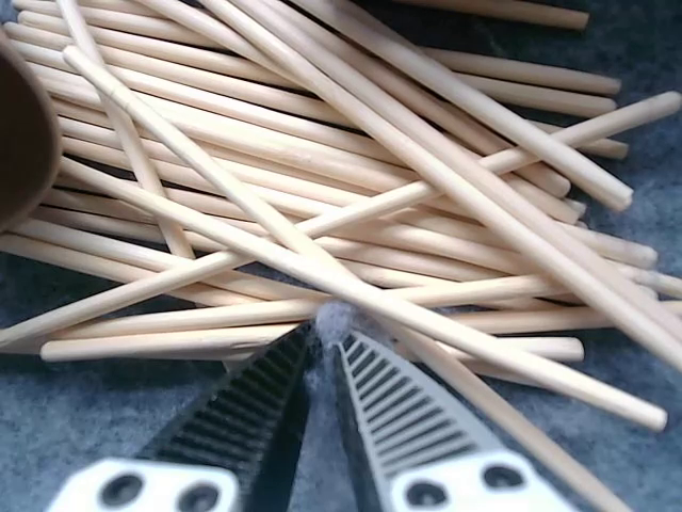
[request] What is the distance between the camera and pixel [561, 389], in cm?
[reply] Pixel [561, 389] sits about 9.4 centimetres away.
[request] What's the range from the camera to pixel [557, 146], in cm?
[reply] It's 11.5 centimetres away.
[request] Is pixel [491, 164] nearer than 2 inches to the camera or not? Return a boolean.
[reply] false
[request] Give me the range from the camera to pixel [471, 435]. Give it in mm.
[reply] Roughly 80 millimetres.
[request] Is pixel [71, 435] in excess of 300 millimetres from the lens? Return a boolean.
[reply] false
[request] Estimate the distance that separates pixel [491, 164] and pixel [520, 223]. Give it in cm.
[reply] That's roughly 1.8 centimetres.
